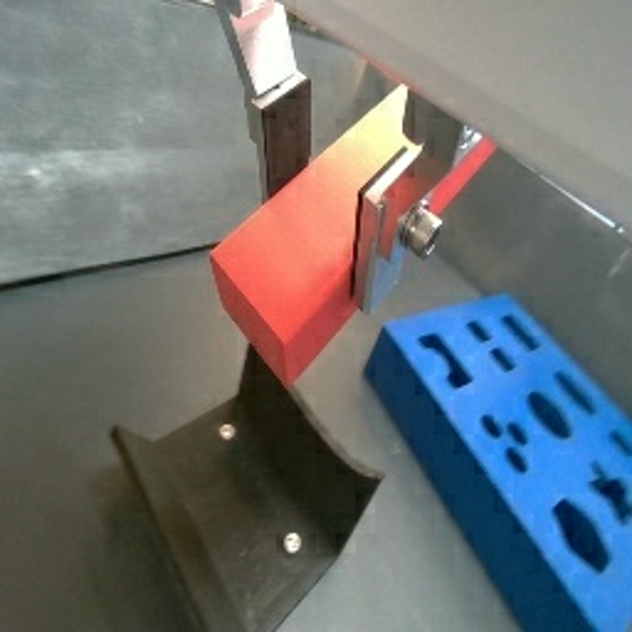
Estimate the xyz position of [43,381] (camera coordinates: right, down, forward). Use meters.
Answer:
(-0.189, 0.035, 0.272)

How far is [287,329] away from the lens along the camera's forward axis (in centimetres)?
12.6

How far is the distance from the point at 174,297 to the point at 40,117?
0.158 m

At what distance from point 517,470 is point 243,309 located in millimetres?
281

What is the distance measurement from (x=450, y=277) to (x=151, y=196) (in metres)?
0.426

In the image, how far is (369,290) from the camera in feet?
0.439

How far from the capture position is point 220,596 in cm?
21.4

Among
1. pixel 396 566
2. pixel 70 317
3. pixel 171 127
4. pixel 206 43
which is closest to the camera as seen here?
pixel 396 566

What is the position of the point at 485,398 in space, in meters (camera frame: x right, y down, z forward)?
(0.158, 0.056, 0.344)

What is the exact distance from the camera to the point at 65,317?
1.020ft

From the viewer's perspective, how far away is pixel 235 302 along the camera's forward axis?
0.141 metres

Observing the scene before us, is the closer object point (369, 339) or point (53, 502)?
point (53, 502)

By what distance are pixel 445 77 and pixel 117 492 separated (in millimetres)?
256

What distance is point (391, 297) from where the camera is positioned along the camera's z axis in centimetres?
49.4

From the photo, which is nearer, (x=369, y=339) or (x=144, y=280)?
(x=144, y=280)

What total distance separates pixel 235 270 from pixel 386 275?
5.3 cm

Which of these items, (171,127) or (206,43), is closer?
(171,127)

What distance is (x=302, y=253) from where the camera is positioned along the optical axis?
0.456ft

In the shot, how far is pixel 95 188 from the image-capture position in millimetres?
350

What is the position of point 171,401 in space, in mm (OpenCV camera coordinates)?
(-106, 49, 297)

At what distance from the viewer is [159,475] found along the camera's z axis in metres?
0.240

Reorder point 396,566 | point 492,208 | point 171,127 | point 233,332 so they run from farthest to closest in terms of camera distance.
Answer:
point 492,208, point 171,127, point 233,332, point 396,566

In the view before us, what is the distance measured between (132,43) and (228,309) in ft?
1.119
